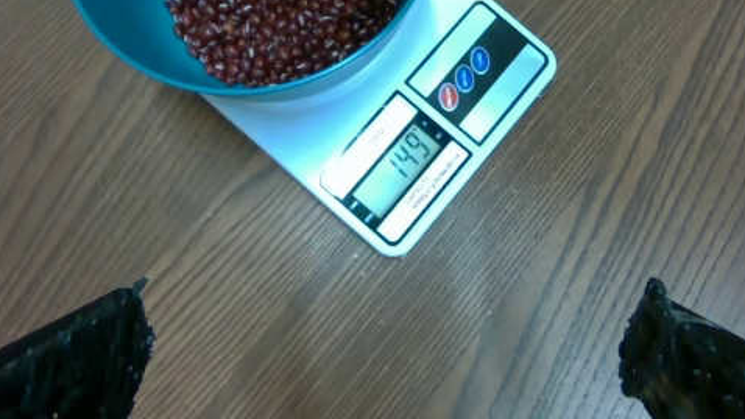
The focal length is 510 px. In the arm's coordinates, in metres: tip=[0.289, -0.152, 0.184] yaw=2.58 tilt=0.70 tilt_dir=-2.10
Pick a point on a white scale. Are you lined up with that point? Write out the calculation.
White scale: pixel (304, 126)
Where the gripper would land if lowered vertically: (403, 285)
Offset right in the image ≈ -0.055 m
Offset up in the image ≈ 0.084 m
Image right, in the arm's axes = (cos(yaw), sin(yaw)) = (cos(2.58), sin(2.58)) = (-0.846, 0.533)
Image up, in the arm's axes = (-sin(yaw), cos(yaw)) = (-0.533, -0.846)
Move = offset right × image right + offset up × image up = -0.055 × (-0.846, 0.533) + 0.084 × (-0.533, -0.846) = (0.002, -0.100) m
Goal = tip + move = (0.289, -0.152) + (0.002, -0.100) = (0.291, -0.252) m
Length of the move = √(0.002² + (-0.100)²) = 0.100 m
Lined up (within 0.02 m)? 0.100 ≥ 0.02, so no
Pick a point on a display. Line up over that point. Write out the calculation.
Display: pixel (407, 158)
Where the gripper would land if lowered vertically: (403, 285)
Offset right in the image ≈ 0.002 m
Offset up in the image ≈ 0.068 m
Image right, in the arm's axes = (cos(yaw), sin(yaw)) = (cos(2.58), sin(2.58)) = (-0.846, 0.533)
Image up, in the arm's axes = (-sin(yaw), cos(yaw)) = (-0.533, -0.846)
Move = offset right × image right + offset up × image up = 0.002 × (-0.846, 0.533) + 0.068 × (-0.533, -0.846) = (-0.038, -0.056) m
Goal = tip + move = (0.289, -0.152) + (-0.038, -0.056) = (0.251, -0.208) m
Length of the move = √((-0.038)² + (-0.056)²) = 0.068 m
Lined up before moving (within 0.02 m)? 0.068 ≥ 0.02, so no
